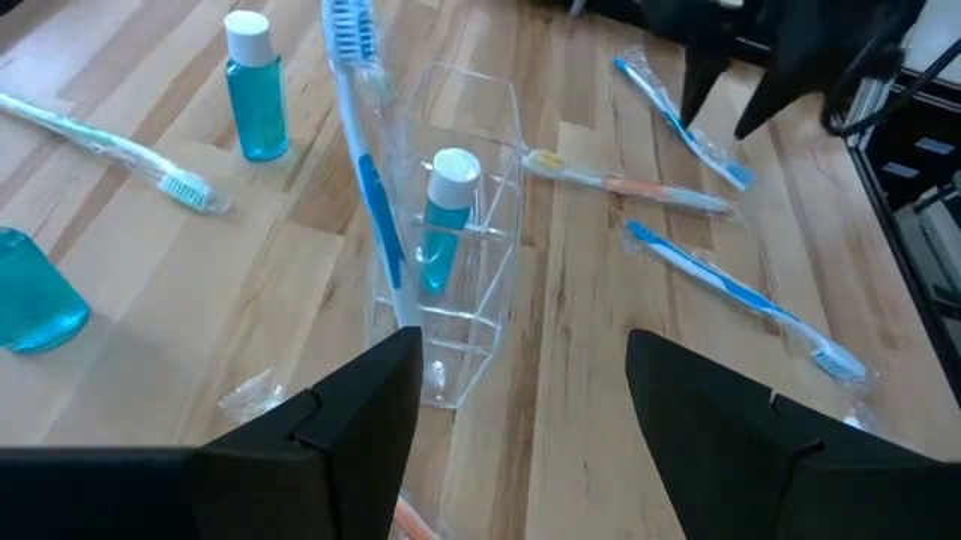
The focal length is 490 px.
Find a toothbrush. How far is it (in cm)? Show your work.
Position in the image: (835, 360)
Opposite edges: (630, 222), (865, 380)
Size in the image = sqrt((865 - 630)^2 + (380 - 222)^2) = 283 px
Actual size ≈ 19.1 cm
Depth = focal length * actual size / size in the image = 490 * 19.1 / 283 = 33.1 cm
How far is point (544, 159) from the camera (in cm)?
36.1
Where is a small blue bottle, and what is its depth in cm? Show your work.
Position in the image: (256, 77)
Opposite edges: (229, 88), (281, 83)
Size in the image = sqrt((281 - 229)^2 + (88 - 83)^2) = 52 px
Actual size ≈ 2.9 cm
Depth = focal length * actual size / size in the image = 490 * 2.9 / 52 = 27.3 cm
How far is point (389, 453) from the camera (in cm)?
8.1
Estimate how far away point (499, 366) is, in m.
0.282
